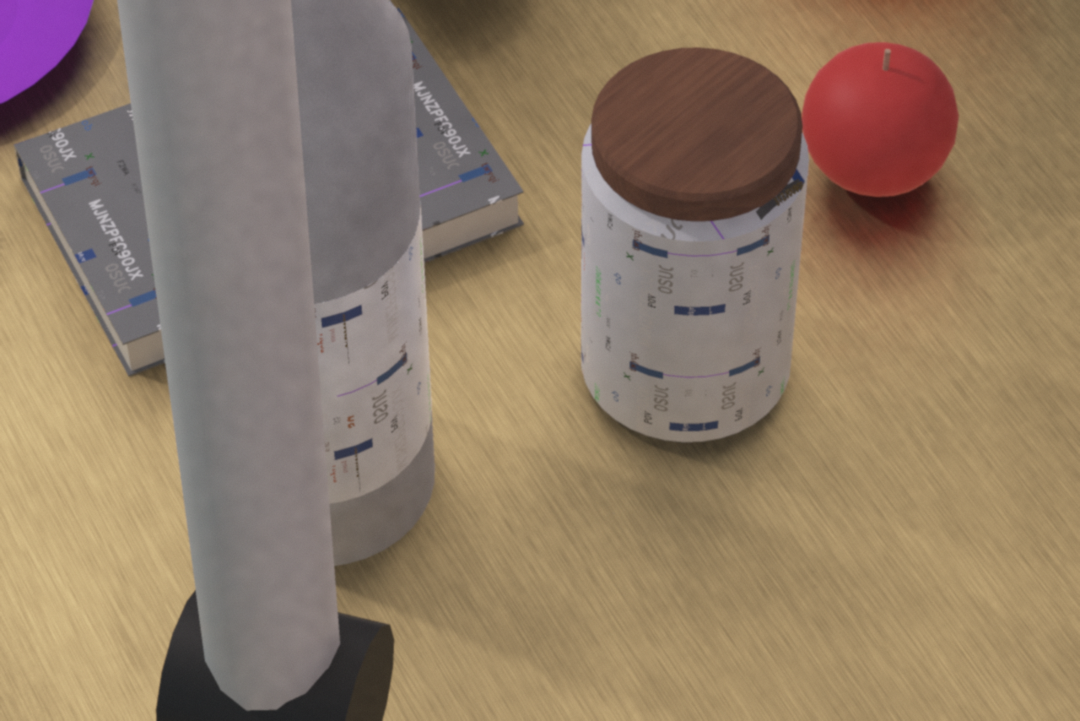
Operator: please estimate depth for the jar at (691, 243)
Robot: 1.12 metres.
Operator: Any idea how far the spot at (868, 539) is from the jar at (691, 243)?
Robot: 0.15 metres.
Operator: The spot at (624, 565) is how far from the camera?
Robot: 1.18 metres.
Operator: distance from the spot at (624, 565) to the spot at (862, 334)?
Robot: 0.15 metres.
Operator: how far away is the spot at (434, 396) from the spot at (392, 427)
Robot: 0.10 metres.
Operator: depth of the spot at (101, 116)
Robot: 1.30 metres.
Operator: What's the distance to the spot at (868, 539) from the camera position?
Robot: 1.19 metres.
